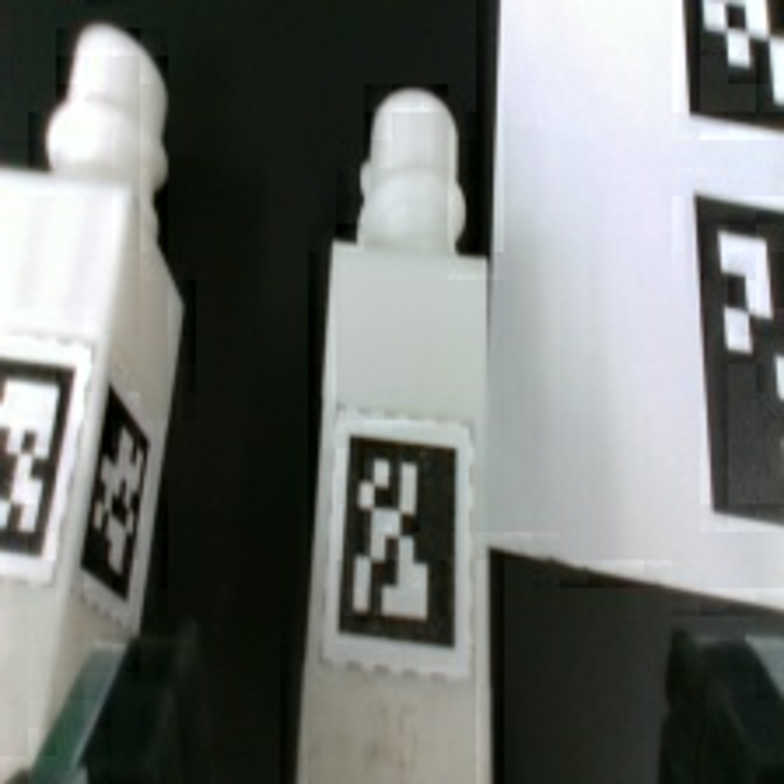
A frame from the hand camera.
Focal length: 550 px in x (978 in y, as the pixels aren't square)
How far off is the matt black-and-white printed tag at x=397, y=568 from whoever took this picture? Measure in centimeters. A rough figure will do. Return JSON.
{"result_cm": 9}
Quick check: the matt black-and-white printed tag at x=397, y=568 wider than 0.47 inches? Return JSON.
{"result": true}
